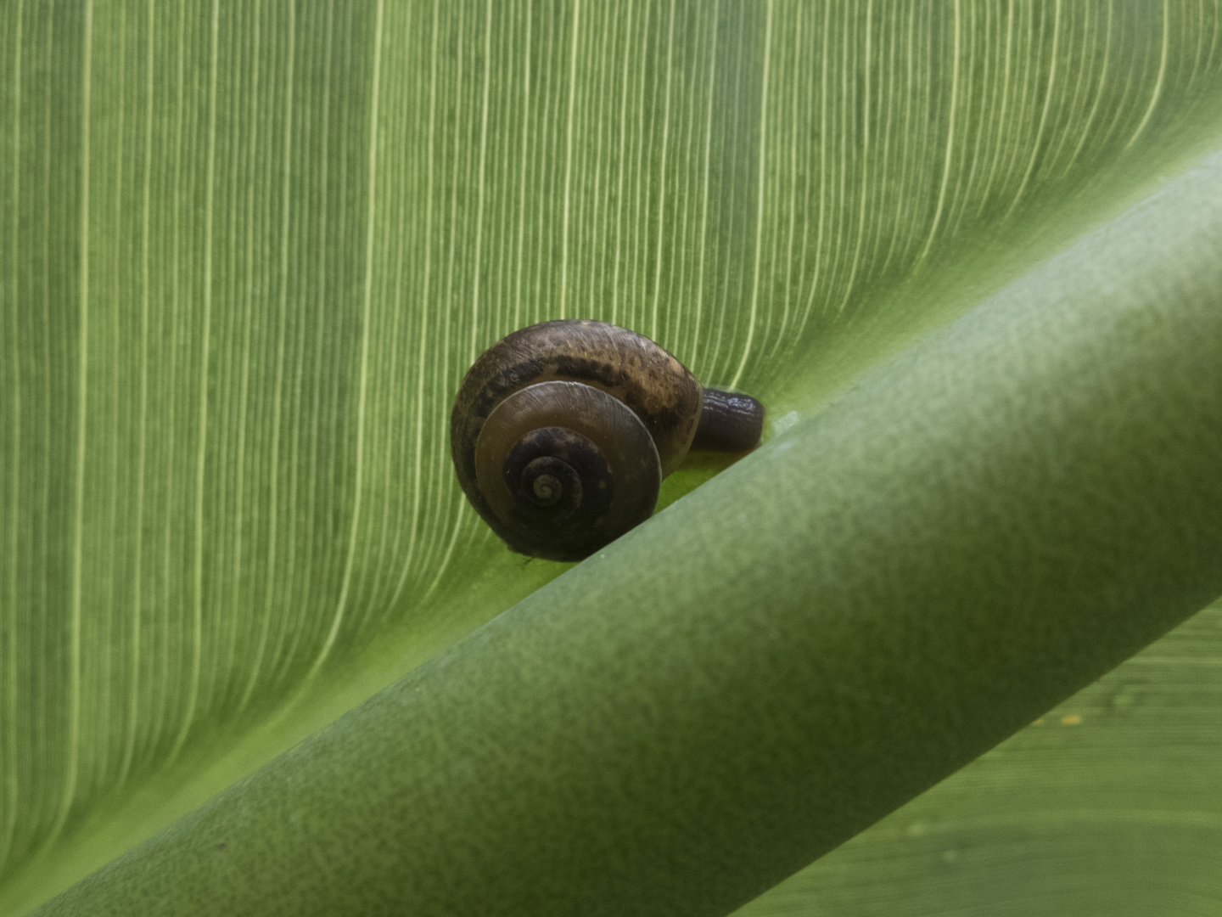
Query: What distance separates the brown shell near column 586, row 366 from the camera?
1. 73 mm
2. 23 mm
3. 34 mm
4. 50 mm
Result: 1. 73 mm
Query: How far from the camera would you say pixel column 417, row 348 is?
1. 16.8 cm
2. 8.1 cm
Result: 2. 8.1 cm
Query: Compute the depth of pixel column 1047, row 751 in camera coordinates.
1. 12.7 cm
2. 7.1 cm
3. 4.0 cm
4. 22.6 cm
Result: 2. 7.1 cm
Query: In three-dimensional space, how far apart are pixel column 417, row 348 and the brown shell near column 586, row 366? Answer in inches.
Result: 0.6 in
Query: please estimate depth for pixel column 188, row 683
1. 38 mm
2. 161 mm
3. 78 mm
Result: 3. 78 mm
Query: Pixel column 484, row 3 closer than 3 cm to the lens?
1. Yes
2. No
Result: 2. No
